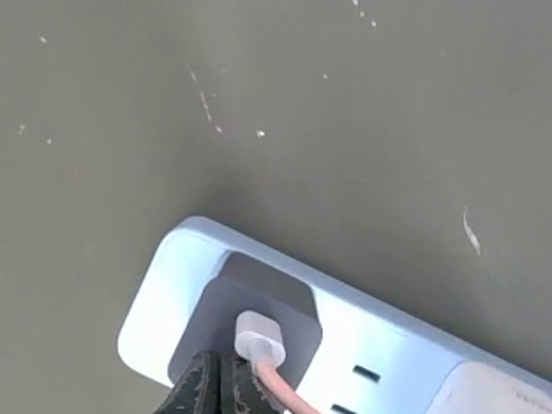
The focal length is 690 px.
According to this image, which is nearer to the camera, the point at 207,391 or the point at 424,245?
the point at 207,391

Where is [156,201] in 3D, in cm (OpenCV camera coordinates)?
(-3.6, -0.1, 20.6)

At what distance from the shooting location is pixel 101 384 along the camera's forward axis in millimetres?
216

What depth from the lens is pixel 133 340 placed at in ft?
0.61

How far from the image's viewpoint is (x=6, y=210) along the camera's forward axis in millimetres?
207

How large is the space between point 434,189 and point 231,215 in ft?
0.20

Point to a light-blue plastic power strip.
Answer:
(371,344)

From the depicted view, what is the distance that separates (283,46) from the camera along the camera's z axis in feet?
0.65

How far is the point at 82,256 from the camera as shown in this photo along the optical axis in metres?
0.21

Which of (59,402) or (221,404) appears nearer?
(221,404)

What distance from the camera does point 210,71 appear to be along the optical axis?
0.657ft

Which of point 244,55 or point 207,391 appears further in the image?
point 244,55

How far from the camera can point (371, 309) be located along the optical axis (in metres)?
0.19

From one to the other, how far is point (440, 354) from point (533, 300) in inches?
1.60

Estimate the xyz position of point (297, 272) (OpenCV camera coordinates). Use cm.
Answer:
(0.6, 1.9, 19.5)

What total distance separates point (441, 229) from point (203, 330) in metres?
0.08

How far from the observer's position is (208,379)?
11.9cm

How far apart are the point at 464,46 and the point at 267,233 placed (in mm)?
76
